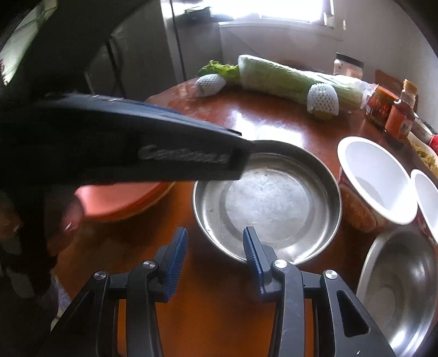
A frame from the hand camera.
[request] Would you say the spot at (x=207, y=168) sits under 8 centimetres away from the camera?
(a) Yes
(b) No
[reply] a
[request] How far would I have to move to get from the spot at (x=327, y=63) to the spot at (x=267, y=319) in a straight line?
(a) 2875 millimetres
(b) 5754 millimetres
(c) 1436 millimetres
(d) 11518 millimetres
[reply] c
